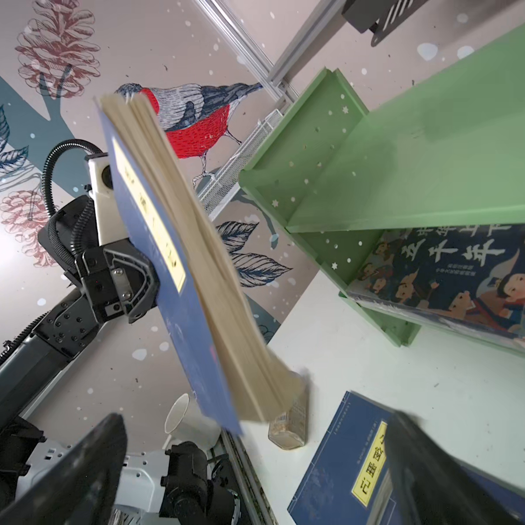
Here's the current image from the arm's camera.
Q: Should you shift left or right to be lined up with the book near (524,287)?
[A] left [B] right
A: B
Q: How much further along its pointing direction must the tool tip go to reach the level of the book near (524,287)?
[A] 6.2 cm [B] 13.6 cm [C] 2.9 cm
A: B
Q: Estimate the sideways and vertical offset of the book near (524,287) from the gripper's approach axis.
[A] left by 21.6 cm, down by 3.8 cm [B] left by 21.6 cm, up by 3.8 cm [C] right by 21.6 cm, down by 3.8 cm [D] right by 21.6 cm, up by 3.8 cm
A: C
